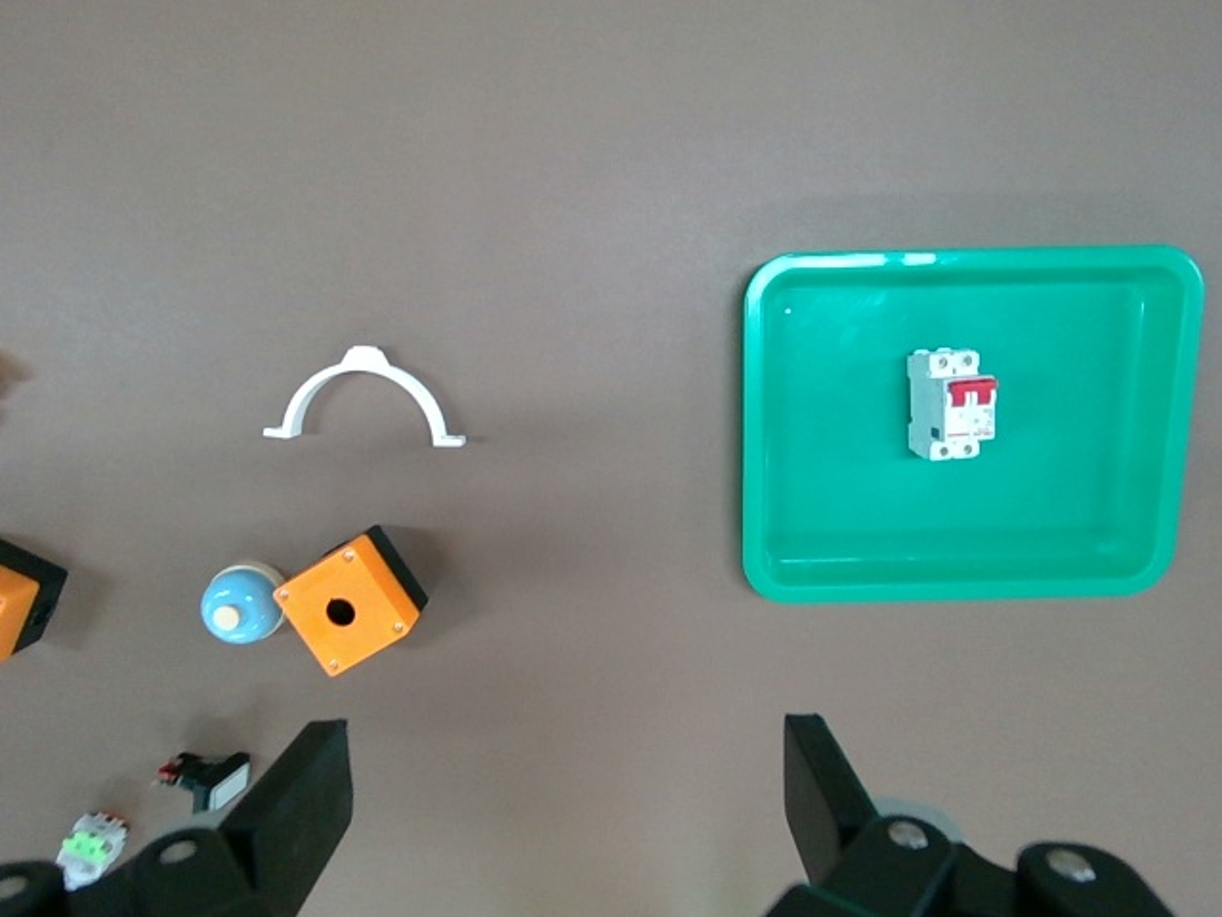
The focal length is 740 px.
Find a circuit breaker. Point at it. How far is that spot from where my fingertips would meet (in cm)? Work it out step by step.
Where the fingertips would meet: at (566, 730), depth ≈ 16.4 cm
Circuit breaker: at (951, 396), depth ≈ 50.2 cm
Ahead = object depth - fingertip depth = 50.2 - 16.4 = 33.8 cm
Right of the fingertips ≈ 24.0 cm
Down from the fingertips ≈ -10.4 cm
Distance = √(ahead² + right² + down²) = √(33.8² + 24.0² + (-10.4)²) = 42.7 cm
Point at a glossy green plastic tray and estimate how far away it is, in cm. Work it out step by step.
Location: (1062, 507)
Edge pixels: (969, 252), (976, 597)
Size in the image = √((976 - 969)² + (597 - 252)²) = 345 px
True size ≈ 26.1 cm
Depth = focal length · true size / size in the image = 740 · 26.1 / 345 = 56.0 cm
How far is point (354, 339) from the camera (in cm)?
56.2
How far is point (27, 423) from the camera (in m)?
0.576
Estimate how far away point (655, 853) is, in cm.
64.1
